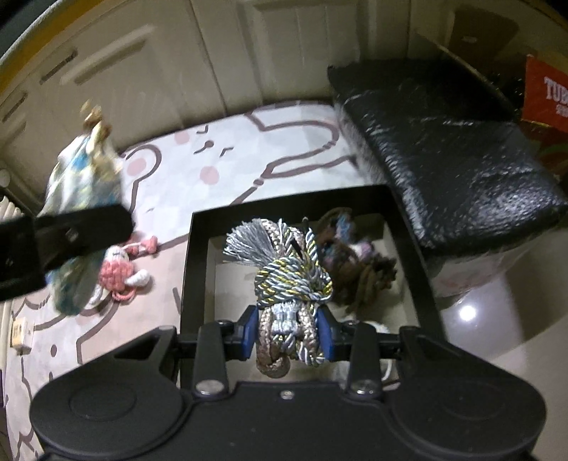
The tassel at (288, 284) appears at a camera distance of 0.138 meters.
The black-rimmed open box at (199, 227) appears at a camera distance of 0.253 meters.
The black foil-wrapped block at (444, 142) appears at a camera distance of 0.243 meters.
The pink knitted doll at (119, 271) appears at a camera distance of 0.265 meters.
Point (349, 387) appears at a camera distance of 0.056 meters.
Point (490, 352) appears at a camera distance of 0.343 meters.
